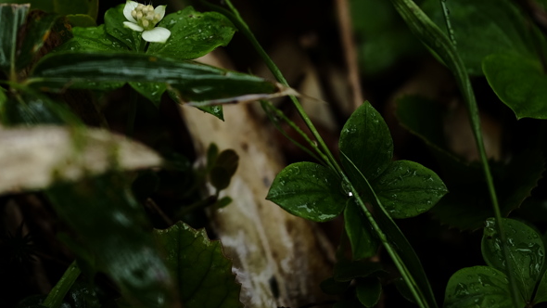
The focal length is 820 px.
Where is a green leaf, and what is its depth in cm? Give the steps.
Location: (151, 71)
Edges: (37, 66), (291, 90)
Size in the image = √((291 - 37)² + (90 - 66)²) = 255 px
Real size ≈ 10.3 cm
Distance from the camera = focal length · real size / size in the image = 820 · 10.3 / 255 = 33.1 cm
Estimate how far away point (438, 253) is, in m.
0.426
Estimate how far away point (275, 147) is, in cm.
46.5
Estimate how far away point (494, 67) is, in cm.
41.4
